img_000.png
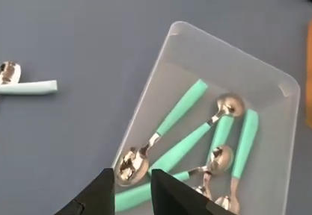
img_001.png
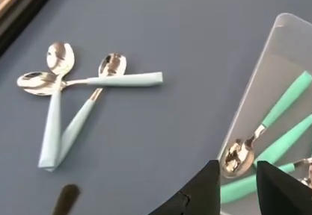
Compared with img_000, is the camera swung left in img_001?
Yes.
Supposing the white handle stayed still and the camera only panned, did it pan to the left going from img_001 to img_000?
No.
